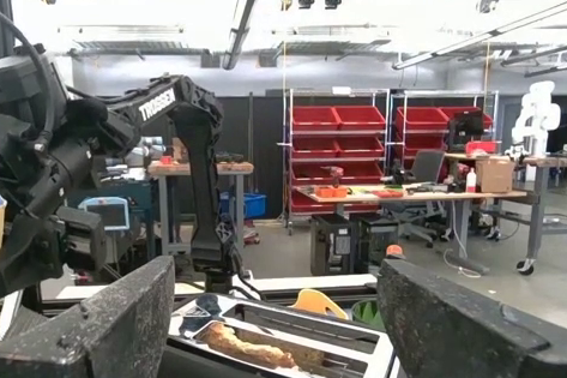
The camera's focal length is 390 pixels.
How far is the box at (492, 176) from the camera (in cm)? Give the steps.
Real size ≈ 24.4 cm
Opposite edges: (477, 176), (512, 176)
Size in pixels = 512 − 477 = 35 px
Distance from the camera = focal length × real size / size in pixels = 390 × 24.4 / 35 = 271.9 cm
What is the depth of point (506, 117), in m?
4.453
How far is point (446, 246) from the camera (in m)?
3.377
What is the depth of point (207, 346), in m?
0.288
